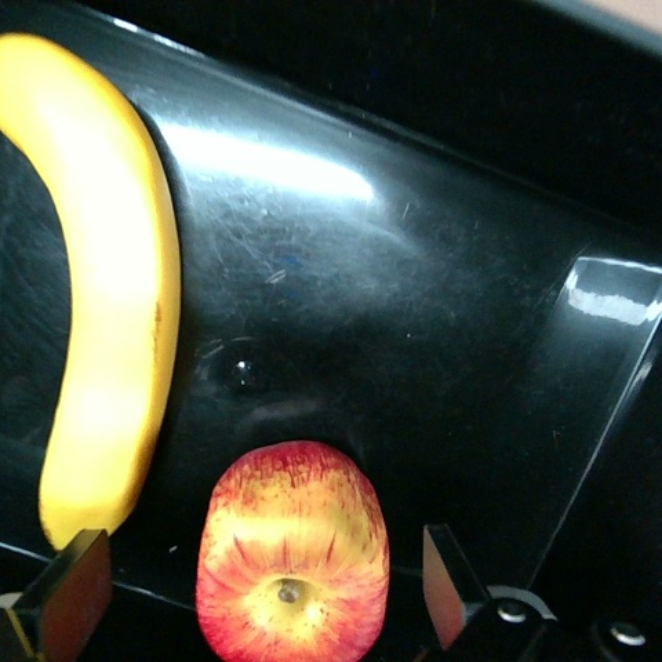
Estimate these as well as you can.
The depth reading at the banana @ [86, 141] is 16.8 cm.
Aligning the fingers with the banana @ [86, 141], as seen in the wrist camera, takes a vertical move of 12.3 cm up.
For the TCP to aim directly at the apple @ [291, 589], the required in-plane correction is 0.7 cm to the right and 1.6 cm down.
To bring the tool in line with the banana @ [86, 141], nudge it left.
